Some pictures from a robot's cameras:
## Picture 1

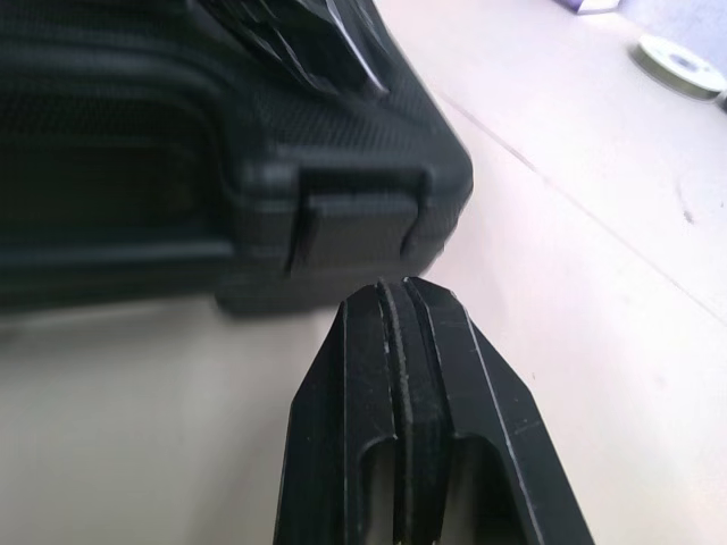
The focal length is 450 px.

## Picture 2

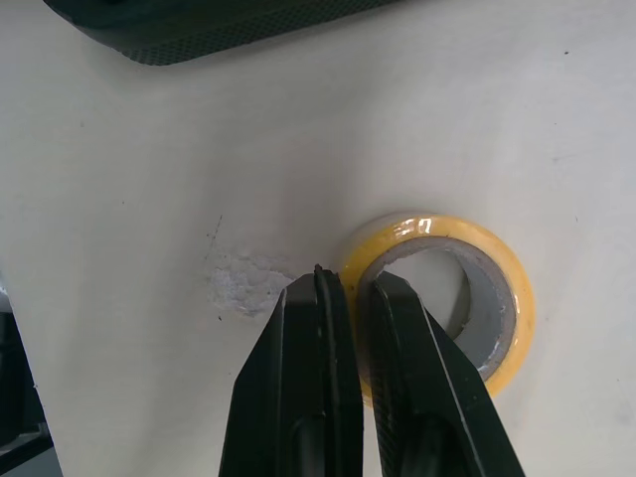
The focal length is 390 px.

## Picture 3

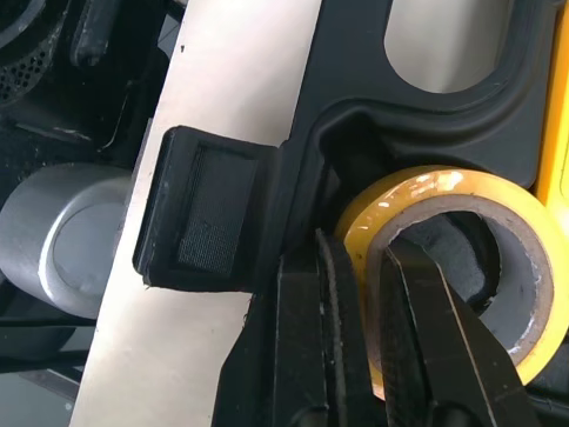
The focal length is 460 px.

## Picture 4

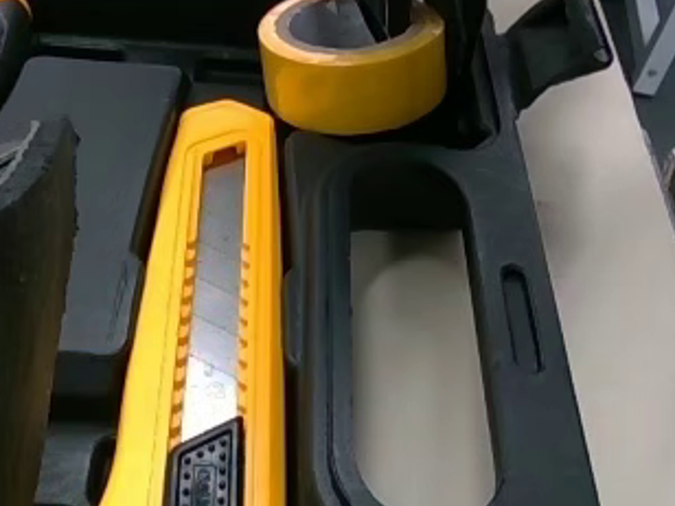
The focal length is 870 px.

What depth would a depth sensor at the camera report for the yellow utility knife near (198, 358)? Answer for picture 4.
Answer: The yellow utility knife near (198, 358) appears at a camera distance of 15.6 cm.
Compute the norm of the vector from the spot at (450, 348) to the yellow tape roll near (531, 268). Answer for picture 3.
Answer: Measured point to point, the spot at (450, 348) and the yellow tape roll near (531, 268) are 3.8 cm apart.
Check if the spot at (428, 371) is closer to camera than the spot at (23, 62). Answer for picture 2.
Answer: Yes.
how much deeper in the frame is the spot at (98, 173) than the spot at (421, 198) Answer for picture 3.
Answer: Behind the spot at (421, 198), at a greater camera distance, sits the spot at (98, 173), by 18.2 cm.
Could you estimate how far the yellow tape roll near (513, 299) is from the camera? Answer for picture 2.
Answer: The depth of the yellow tape roll near (513, 299) is 9.6 cm.
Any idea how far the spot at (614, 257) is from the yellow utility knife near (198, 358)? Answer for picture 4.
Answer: The spot at (614, 257) and the yellow utility knife near (198, 358) sit about 9.9 cm from each other.
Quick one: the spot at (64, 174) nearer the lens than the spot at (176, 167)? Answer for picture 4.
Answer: Yes.
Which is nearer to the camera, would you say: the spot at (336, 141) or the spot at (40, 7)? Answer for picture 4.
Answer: Between the spot at (336, 141) and the spot at (40, 7), the one more in the foreground is the spot at (336, 141).
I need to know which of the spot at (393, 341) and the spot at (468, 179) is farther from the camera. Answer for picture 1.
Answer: In terms of distance to the camera, between the spot at (393, 341) and the spot at (468, 179) the larger belongs to the spot at (468, 179).
